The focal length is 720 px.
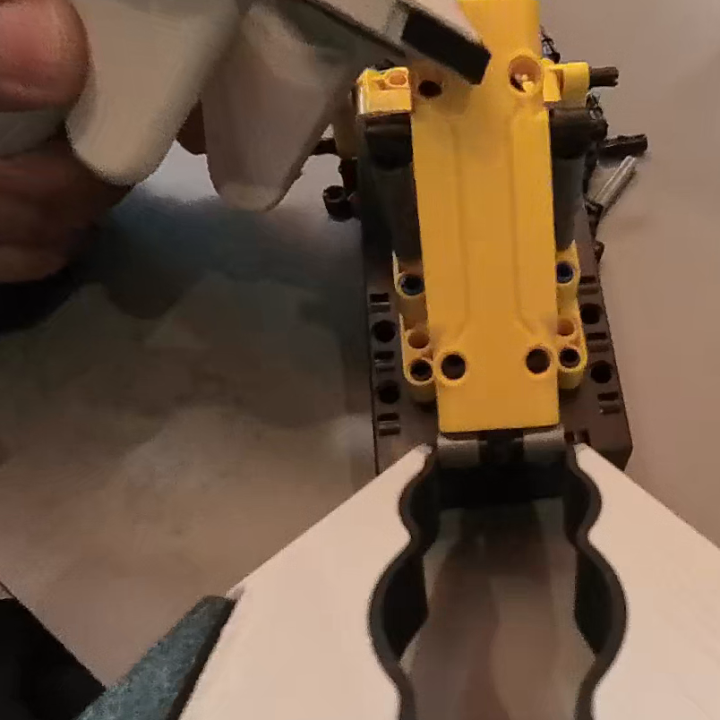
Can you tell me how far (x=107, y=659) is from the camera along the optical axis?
0.542 feet

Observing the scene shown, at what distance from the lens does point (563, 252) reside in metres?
0.154

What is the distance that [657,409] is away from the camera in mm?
180

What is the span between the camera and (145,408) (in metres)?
0.206

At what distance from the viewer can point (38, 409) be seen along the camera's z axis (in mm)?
210

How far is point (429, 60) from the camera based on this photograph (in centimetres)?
13.1

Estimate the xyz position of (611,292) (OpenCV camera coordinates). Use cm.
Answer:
(7.4, -1.8, 20.5)

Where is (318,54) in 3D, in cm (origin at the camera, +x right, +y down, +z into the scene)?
(-0.4, -6.0, 17.4)

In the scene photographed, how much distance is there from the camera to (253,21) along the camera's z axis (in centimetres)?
18.1

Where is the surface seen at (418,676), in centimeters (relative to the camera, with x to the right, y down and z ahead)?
(1.3, 7.1, 14.9)

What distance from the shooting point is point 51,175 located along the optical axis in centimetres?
19.8

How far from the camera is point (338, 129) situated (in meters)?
0.204
